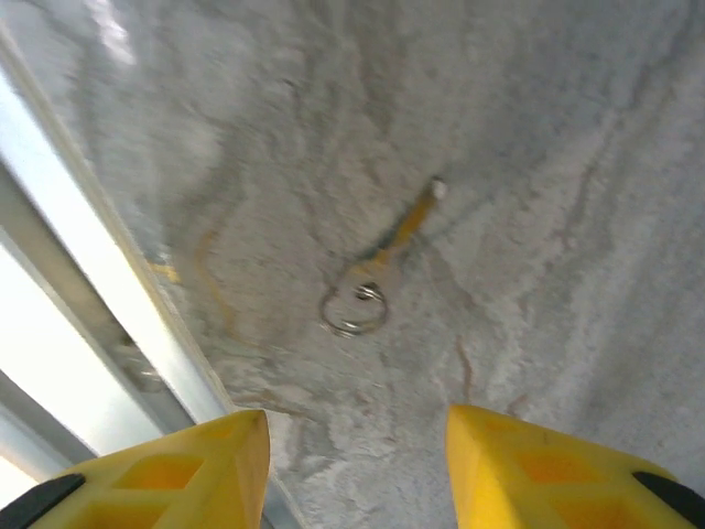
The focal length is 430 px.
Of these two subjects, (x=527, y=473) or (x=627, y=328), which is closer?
(x=527, y=473)

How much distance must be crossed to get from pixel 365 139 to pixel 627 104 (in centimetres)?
5.2

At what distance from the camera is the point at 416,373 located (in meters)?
0.121

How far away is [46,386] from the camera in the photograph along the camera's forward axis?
0.329ft

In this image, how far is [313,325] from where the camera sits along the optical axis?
4.06 inches

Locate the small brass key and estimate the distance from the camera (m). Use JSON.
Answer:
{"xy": [402, 234], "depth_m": 0.092}

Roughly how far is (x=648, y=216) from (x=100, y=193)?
0.118m

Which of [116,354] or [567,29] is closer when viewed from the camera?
[567,29]

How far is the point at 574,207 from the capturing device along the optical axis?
0.315 feet

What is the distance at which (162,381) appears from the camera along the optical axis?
0.108 metres

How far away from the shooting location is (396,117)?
7.7cm

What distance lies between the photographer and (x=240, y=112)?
0.235ft

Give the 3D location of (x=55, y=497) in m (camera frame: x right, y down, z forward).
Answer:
(-0.042, 0.032, 0.059)

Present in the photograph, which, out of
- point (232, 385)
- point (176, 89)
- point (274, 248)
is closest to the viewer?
point (176, 89)

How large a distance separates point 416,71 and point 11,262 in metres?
0.083

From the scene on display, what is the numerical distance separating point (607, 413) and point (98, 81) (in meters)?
0.179

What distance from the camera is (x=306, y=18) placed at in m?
0.065

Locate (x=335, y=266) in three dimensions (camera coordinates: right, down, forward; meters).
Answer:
(-0.004, 0.000, 0.094)
